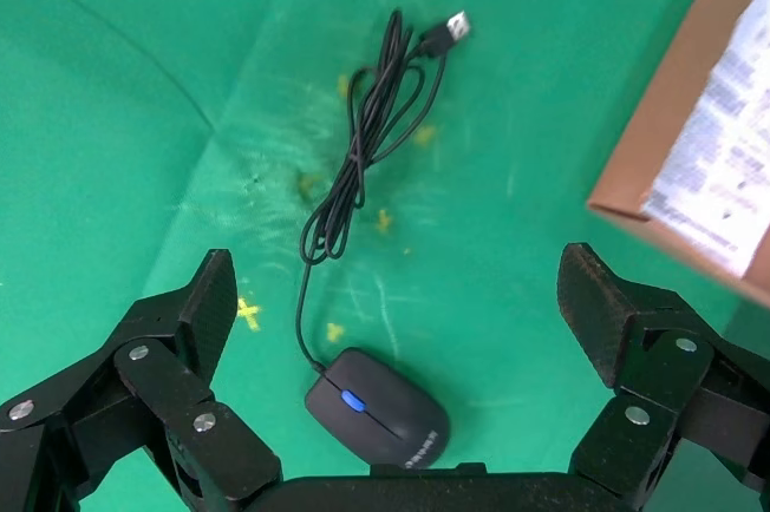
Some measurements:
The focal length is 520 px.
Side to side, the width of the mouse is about 5.8 centimetres.
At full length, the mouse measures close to 9.6 centimetres.
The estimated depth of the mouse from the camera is 32.5 centimetres.
